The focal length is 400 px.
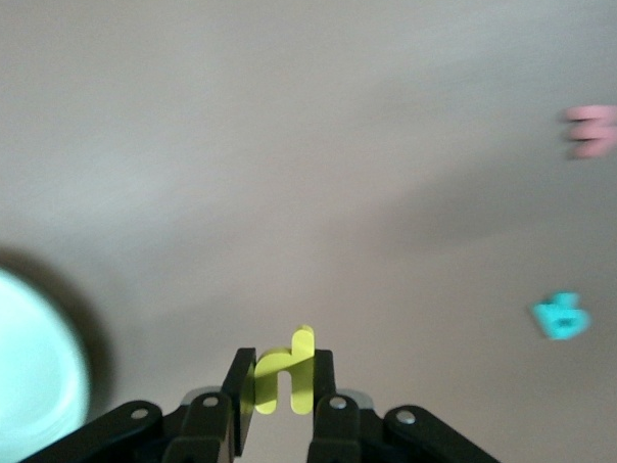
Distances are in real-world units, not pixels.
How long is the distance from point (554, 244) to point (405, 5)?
7.94 inches

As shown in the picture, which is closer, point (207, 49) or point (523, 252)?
point (207, 49)

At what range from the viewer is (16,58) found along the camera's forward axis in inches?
10.73

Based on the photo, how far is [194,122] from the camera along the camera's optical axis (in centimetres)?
28.0

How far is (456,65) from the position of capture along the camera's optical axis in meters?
0.27

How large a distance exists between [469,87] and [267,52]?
140 mm

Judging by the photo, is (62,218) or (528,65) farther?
(62,218)

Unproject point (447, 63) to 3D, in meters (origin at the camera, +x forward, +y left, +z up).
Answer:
(0.266, -0.094, 0.113)

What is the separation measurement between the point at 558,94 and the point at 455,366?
0.707 feet

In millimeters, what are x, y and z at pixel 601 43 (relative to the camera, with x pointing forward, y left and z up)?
(261, -194, 125)

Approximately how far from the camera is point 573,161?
0.917 ft

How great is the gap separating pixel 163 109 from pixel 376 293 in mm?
206

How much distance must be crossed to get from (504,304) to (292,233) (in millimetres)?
173

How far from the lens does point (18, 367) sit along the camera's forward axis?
32.2 cm

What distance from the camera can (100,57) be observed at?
27.1 cm

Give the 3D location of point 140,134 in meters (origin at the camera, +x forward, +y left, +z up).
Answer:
(0.282, 0.120, 0.069)

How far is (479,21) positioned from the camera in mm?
260

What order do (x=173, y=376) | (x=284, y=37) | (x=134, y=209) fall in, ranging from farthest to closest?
(x=173, y=376), (x=134, y=209), (x=284, y=37)

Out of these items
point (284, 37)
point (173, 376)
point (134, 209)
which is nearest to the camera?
point (284, 37)

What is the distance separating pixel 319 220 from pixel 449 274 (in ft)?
0.35

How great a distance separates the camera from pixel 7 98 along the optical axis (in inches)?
10.98

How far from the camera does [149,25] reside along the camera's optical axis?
0.27 m
